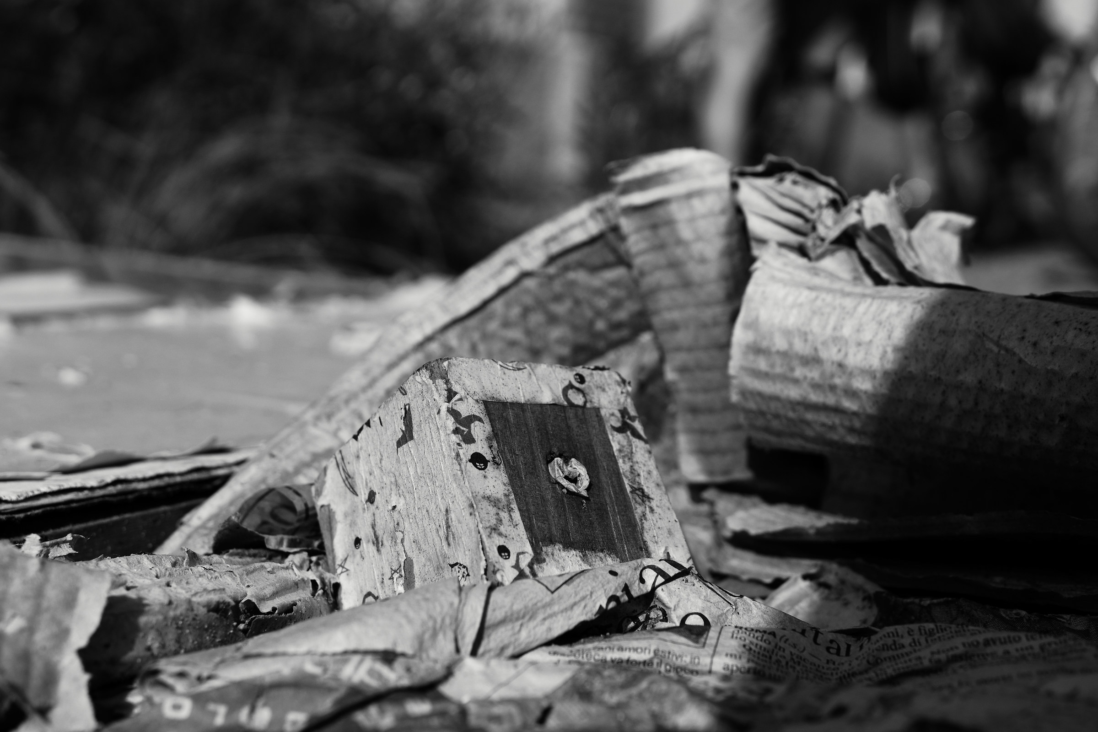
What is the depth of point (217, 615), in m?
0.409
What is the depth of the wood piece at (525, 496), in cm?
46.4
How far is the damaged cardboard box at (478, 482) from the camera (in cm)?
46.4
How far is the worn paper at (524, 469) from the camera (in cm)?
46.4
